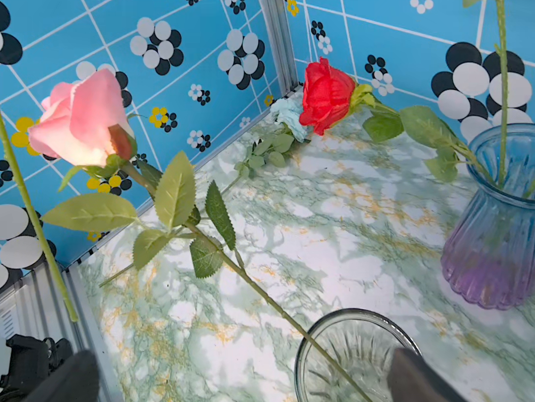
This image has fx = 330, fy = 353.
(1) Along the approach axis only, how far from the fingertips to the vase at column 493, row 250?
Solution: 23.4 cm
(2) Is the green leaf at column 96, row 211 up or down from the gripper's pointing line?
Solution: down
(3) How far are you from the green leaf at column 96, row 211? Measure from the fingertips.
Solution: 16.3 cm
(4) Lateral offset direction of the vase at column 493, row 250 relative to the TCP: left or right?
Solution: right
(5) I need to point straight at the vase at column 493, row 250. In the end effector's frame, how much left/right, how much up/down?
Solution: 28.4 cm right and 14.1 cm down
